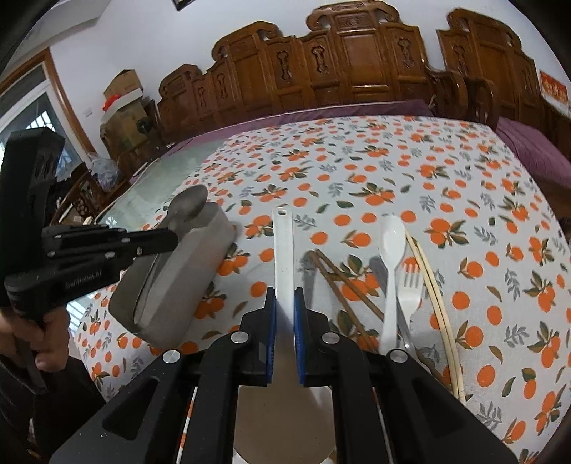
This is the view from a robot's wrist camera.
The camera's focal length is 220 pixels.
Report the depth value at the spot at <186, 69>. I need it in millimetres. Reply in plain English. Answer: It's 1209 millimeters away.
How far from the camera would you say the spot at <392, 267> is? I need it in millimetres. Reply in plain English. Answer: Maybe 211 millimeters.
If I'm looking through this camera, how far away is the spot at <227, 246>? I need it in millimetres. Reply in plain English. Answer: The camera is 303 millimeters from the spot at <227, 246>.
Give me the depth of the spot at <310, 278>. I need it in millimetres. Reply in plain English. Answer: Its depth is about 235 millimeters.
Would you say the spot at <284, 219> sits under 58 millimeters away from the camera? Answer: no
How far is the spot at <128, 114> from where the picture was taken? I need it in millimetres. Reply in plain English. Answer: The camera is 1370 millimeters from the spot at <128, 114>.
I want to know how far the spot at <211, 341> is from the camera. I need it in millimetres. Reply in plain English. Answer: Maybe 215 millimeters.
